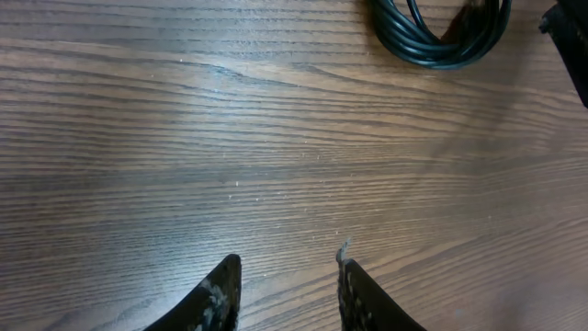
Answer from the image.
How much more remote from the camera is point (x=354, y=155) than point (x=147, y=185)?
5.4 cm
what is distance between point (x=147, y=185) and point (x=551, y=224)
47.3 cm
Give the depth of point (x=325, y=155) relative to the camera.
23.5 cm
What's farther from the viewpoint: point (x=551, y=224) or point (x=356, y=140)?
point (x=551, y=224)
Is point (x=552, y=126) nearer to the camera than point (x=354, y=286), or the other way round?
point (x=354, y=286)
